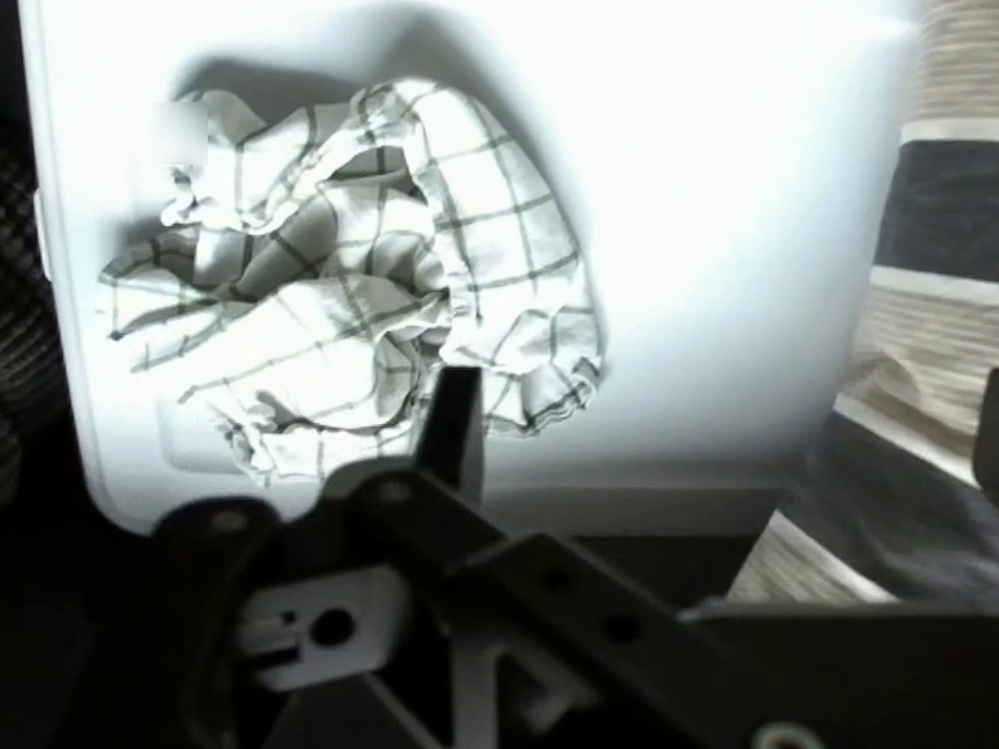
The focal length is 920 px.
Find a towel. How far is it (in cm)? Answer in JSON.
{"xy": [359, 262], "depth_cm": 52.5}
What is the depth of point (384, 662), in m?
0.116
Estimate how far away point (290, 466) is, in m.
0.600
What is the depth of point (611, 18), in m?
0.515
